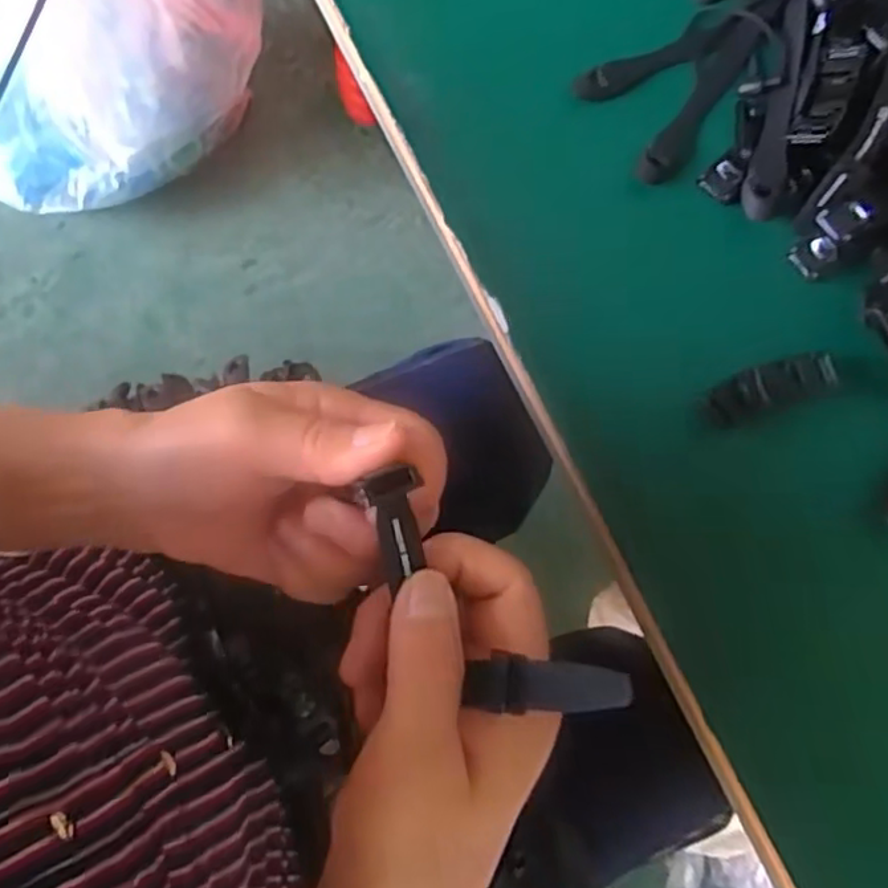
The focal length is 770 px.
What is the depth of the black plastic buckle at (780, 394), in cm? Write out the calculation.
Endpoints: (702, 415), (839, 363)
Physical size ≈ 6.4 cm
Size in the image = √((839 - 702)² + (415 - 363)²) = 147 px
Depth = focal length × physical size / size in the image = 770 × 6.4 / 147 = 33.5 cm
